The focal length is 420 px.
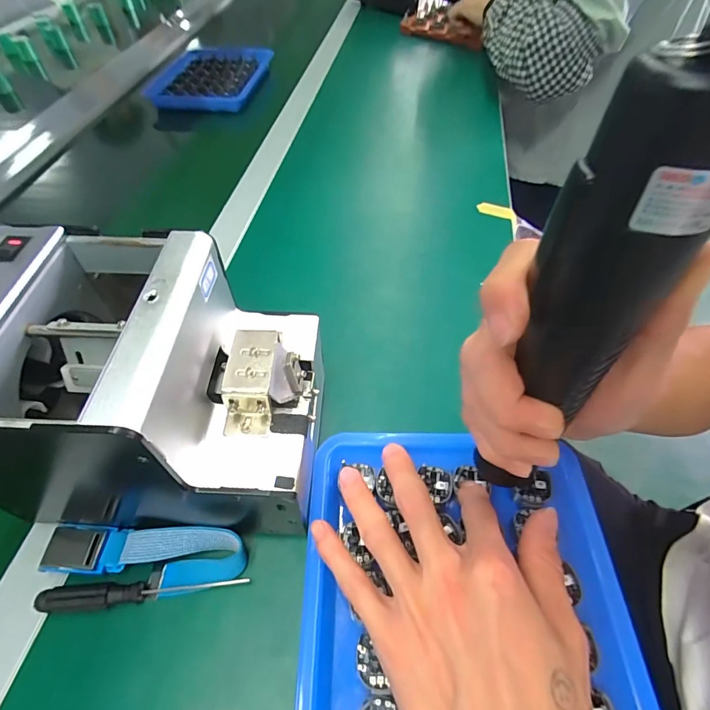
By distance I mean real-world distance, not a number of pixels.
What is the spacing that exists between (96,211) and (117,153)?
0.290 m

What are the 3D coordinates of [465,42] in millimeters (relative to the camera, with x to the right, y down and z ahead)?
(217, -612, 815)

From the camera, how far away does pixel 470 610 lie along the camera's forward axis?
0.182 meters

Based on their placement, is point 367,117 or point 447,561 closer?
point 447,561

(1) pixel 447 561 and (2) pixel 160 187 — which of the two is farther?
(2) pixel 160 187

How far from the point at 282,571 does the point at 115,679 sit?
0.339 ft

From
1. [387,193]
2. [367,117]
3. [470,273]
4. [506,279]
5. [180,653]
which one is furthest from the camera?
[367,117]

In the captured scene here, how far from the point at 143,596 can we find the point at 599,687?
0.254 meters

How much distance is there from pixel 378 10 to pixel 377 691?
4.158 feet

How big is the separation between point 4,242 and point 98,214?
5.966 ft

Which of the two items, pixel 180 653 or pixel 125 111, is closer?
pixel 180 653

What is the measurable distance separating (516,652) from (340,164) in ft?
1.797

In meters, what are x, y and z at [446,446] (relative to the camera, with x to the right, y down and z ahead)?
(0.062, 0.062, 0.282)

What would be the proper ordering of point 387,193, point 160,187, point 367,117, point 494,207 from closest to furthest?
point 494,207
point 387,193
point 367,117
point 160,187

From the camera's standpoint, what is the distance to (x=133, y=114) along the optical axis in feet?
4.653

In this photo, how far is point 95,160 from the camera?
5.067 ft

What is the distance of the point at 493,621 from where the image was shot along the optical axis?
177mm

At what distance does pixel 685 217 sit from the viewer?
0.105 meters

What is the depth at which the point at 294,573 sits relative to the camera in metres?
0.261

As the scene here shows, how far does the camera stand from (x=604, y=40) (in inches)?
21.49

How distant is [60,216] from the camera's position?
5.351ft

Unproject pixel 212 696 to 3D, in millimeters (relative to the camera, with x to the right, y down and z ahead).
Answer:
(-79, 189, 230)

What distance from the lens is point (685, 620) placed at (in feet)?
1.208
